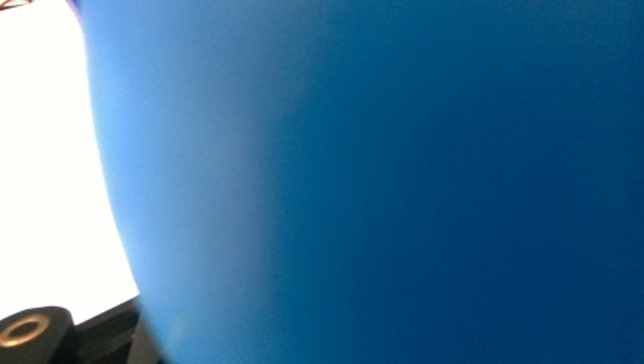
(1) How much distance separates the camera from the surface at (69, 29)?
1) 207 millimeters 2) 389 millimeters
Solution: 2
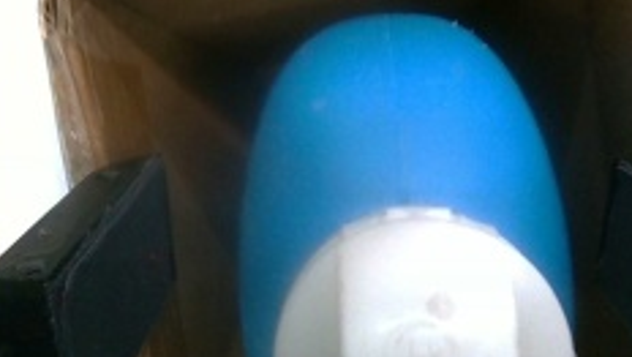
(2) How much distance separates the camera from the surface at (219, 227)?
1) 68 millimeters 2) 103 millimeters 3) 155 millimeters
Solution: 3
